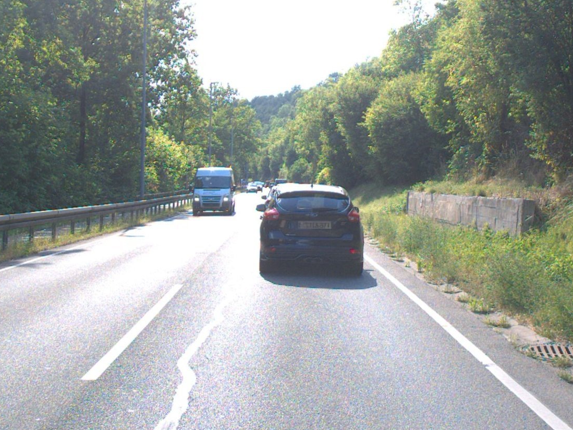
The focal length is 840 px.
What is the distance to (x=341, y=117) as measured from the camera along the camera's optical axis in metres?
55.3

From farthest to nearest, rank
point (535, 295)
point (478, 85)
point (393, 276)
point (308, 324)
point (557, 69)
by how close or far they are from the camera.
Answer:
1. point (478, 85)
2. point (557, 69)
3. point (393, 276)
4. point (535, 295)
5. point (308, 324)

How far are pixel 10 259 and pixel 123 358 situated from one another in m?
10.1

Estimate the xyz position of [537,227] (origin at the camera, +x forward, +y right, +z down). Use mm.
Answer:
(16358, 4892, 232)

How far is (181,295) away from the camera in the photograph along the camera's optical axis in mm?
11279

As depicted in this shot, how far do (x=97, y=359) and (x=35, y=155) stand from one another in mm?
25423

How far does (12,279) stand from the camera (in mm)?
13247

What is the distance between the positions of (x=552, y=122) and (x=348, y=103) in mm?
34260

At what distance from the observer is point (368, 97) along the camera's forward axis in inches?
2125

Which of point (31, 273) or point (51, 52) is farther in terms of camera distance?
point (51, 52)

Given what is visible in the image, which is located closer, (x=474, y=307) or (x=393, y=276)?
(x=474, y=307)

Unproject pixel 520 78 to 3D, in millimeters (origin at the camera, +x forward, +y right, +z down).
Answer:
(18083, 5069, -2828)

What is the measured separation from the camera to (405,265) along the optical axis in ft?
52.4

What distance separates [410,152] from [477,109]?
1882 cm

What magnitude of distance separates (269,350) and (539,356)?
7.93 ft

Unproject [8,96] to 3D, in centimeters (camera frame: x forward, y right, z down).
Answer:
(2952, -973, -396)

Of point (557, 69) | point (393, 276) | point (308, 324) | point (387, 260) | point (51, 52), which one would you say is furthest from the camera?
point (51, 52)

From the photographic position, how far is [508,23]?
61.6 ft

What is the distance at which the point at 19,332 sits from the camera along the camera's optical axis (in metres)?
8.50

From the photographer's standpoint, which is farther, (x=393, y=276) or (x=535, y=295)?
(x=393, y=276)

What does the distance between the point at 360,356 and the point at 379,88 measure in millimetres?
41645

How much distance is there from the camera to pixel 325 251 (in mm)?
13574

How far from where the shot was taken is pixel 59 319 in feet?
31.1
